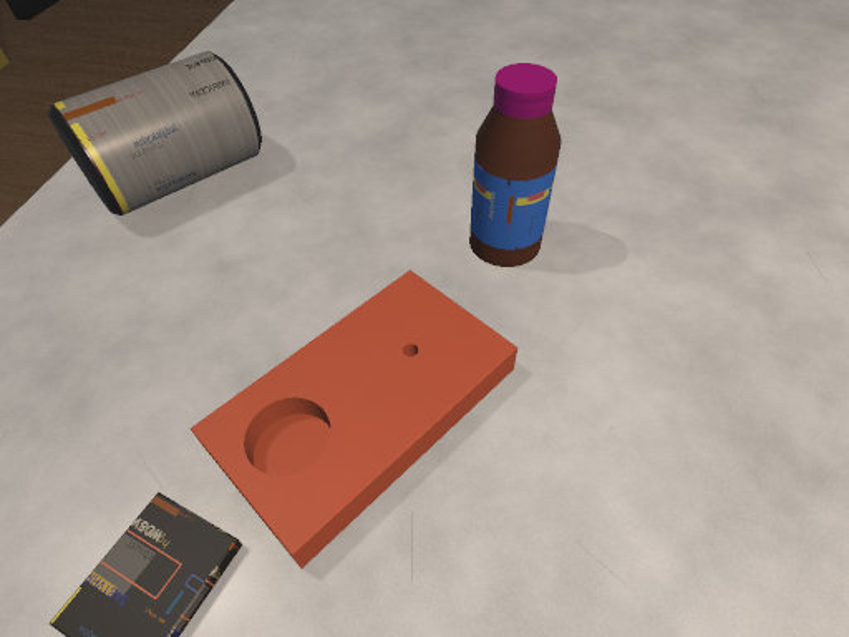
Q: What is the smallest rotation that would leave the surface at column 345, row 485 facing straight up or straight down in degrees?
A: 0 degrees
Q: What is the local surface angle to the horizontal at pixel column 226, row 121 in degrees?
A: 73 degrees
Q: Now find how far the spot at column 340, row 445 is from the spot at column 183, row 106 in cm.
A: 24.3 cm
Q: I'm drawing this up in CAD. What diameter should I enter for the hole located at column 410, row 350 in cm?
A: 0.8 cm
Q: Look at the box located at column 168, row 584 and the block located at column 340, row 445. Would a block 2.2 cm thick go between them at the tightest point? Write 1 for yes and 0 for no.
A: 0
